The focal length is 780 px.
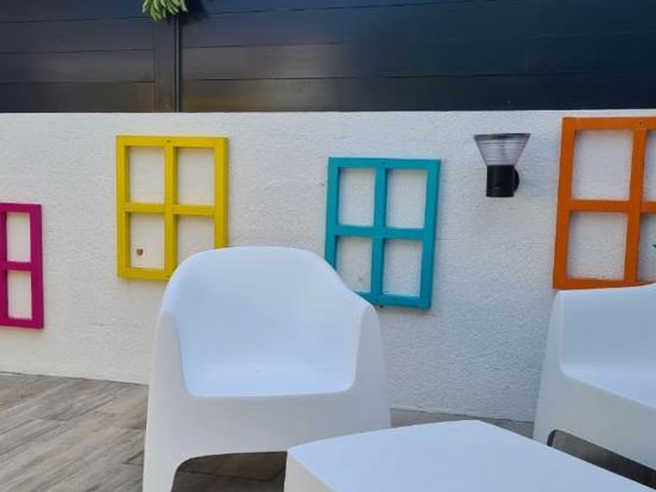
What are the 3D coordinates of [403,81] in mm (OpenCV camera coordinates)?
(302, -671, 3247)

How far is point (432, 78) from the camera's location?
127 inches

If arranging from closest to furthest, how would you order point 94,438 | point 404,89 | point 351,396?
1. point 351,396
2. point 94,438
3. point 404,89

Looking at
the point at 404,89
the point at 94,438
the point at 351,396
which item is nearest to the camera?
the point at 351,396

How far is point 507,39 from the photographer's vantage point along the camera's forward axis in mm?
3140

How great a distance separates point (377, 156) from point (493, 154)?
503mm

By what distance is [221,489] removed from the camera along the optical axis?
2.38 metres

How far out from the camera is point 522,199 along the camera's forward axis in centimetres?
308

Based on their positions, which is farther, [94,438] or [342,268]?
[342,268]

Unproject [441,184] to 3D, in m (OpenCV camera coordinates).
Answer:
(0.45, -0.24, 3.16)

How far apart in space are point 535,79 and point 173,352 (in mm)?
1824

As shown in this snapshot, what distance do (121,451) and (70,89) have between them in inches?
69.8

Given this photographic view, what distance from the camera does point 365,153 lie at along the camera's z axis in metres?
3.23

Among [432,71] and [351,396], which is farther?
[432,71]

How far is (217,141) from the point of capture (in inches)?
131

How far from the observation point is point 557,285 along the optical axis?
9.99 ft

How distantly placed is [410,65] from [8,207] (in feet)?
6.35

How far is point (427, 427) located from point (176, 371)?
71cm

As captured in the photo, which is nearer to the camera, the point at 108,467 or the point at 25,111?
the point at 108,467

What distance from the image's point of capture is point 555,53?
3.09 metres

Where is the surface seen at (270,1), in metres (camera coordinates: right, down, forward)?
(-0.25, -1.04, 3.36)

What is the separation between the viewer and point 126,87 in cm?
348

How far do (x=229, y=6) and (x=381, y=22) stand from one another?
669mm
